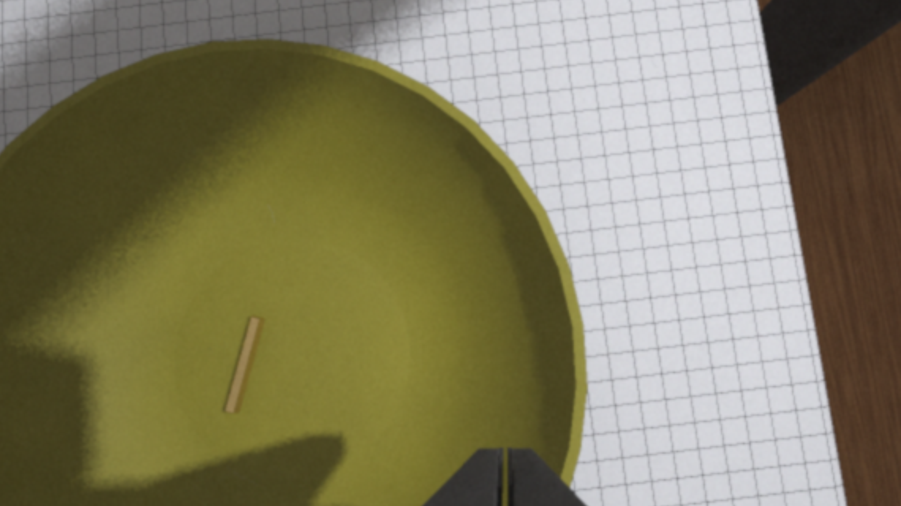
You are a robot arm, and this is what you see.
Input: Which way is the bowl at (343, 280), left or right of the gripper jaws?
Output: left
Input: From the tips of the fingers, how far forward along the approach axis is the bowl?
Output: ~0.094 meters
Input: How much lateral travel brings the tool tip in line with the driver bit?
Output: left: 0.084 meters
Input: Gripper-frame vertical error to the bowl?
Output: up: 0.018 meters
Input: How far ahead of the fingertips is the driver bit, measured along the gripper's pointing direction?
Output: ~0.085 meters
